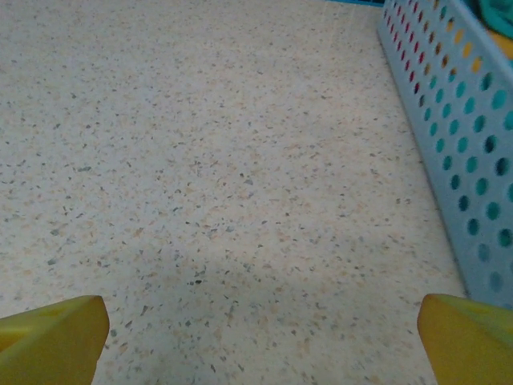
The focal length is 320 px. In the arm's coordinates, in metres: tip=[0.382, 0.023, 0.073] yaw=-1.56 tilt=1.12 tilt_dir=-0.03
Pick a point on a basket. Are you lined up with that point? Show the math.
Basket: pixel (453, 75)
Spot straight below the gripper: (249, 353)
Error right in the image ≈ 0.119 m
Error up in the image ≈ 0.146 m
Image right, in the arm's axes = (cos(yaw), sin(yaw)) = (cos(-1.56), sin(-1.56)) = (0.011, -1.000)
Image up, in the arm's axes = (-sin(yaw), cos(yaw)) = (1.000, 0.011)
Move = error right · image right + error up · image up = 0.119 · (0.011, -1.000) + 0.146 · (1.000, 0.011) = (0.147, -0.117) m
New position = tip + move = (0.382, 0.023) + (0.147, -0.117) = (0.529, -0.094) m
Length of the move = √(0.147² + (-0.117)²) = 0.188 m
Lined up (within 0.02 m)? 0.188 ≥ 0.02, so no
